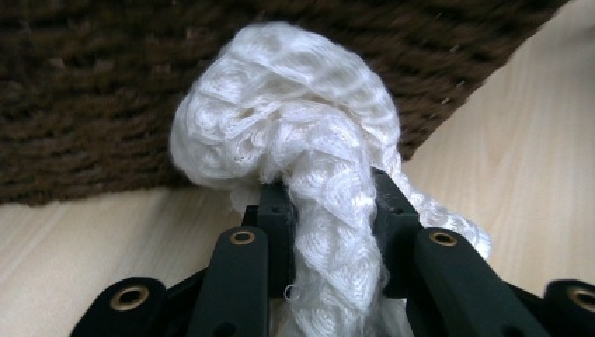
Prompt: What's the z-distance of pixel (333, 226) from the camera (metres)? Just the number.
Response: 0.068

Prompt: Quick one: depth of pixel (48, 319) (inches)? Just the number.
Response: 4.9

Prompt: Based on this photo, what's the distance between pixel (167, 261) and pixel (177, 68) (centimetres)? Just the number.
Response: 9.6

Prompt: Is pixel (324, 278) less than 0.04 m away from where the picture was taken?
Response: No

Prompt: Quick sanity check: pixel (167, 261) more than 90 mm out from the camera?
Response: Yes

